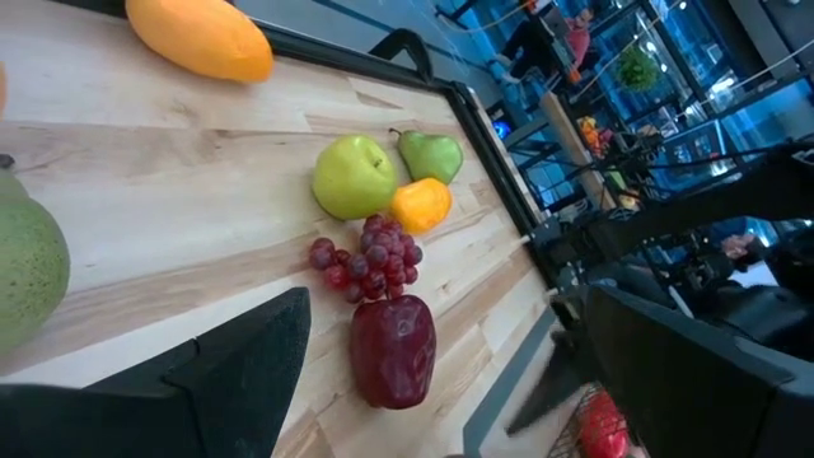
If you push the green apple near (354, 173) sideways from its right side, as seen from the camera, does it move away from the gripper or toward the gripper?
away from the gripper
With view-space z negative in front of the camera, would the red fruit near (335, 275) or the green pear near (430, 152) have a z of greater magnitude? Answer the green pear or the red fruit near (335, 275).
the green pear
